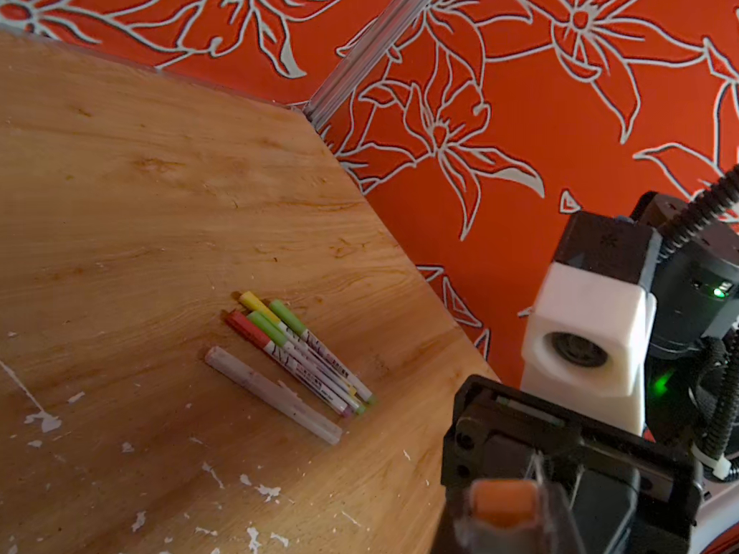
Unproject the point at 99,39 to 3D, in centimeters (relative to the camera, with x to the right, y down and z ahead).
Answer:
(-29.6, -25.7, 63.3)

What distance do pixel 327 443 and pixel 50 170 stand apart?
312 millimetres

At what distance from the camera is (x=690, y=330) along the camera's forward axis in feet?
0.678

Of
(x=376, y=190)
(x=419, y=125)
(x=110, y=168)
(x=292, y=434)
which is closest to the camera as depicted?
(x=292, y=434)

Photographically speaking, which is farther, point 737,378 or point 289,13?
point 289,13

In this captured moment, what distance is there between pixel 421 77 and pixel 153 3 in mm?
412

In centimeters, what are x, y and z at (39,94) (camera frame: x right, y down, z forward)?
(-28.5, -15.7, 51.7)

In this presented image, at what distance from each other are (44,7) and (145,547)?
507 millimetres

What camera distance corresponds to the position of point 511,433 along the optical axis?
18.2 cm

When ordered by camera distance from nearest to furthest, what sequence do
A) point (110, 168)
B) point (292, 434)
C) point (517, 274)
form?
point (292, 434) → point (110, 168) → point (517, 274)

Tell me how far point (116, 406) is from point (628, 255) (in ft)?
1.162

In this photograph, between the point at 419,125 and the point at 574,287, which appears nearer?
the point at 574,287

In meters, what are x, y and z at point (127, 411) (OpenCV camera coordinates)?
(-0.153, 0.082, 0.384)

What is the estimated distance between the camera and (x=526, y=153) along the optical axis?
0.777 metres

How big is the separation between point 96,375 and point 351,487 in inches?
8.27

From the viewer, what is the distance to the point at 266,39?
2.503 ft

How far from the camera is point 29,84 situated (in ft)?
1.698

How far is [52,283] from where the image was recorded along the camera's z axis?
0.410 metres

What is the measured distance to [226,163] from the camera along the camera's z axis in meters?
0.646

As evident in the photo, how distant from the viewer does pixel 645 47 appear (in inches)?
25.83

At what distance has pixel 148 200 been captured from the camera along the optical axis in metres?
0.520

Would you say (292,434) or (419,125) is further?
(419,125)

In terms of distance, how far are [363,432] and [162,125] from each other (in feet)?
1.273
